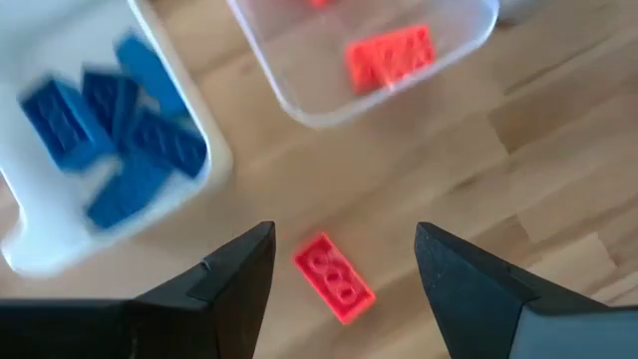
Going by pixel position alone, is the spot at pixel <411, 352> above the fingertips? No.
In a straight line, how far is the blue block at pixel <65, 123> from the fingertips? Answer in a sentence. I'd put it at 8.8 inches.
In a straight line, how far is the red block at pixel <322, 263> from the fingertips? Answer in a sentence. I'd put it at 5.6 inches.
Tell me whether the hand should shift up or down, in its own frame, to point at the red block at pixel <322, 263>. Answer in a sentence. Move the gripper down.
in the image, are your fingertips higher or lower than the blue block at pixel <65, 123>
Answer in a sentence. In the image, the fingertips appear lower than the blue block at pixel <65, 123>.
